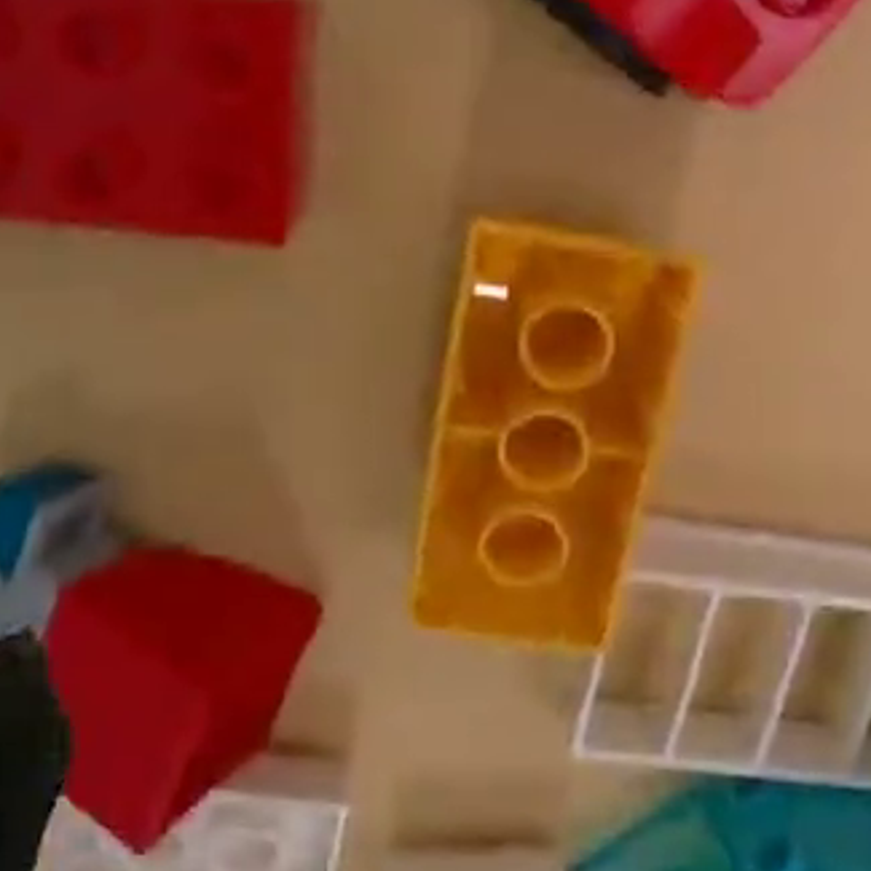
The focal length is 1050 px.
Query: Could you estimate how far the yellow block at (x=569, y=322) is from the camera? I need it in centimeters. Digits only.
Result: 15.0
